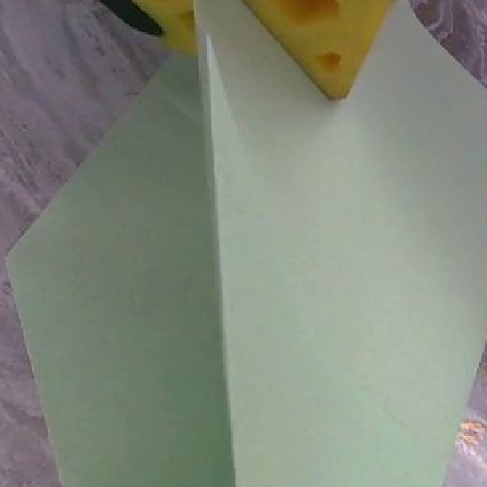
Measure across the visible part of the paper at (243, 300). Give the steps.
Actual size ≈ 9.9 cm
Edge pixels: (68, 185), (452, 438)
Size in pixels = √((452 − 68)² + (438 − 185)²) = 460 px
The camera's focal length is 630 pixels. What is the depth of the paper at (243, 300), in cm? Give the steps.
Distance = focal length × actual size / size in pixels = 630 × 9.9 / 460 = 13.6 cm
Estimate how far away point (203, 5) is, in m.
0.10
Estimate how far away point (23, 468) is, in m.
0.11
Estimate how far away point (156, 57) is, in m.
0.15
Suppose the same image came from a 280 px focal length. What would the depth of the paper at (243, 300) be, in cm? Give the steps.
Distance = focal length × actual size / size in pixels = 280 × 9.9 / 460 = 6.0 cm
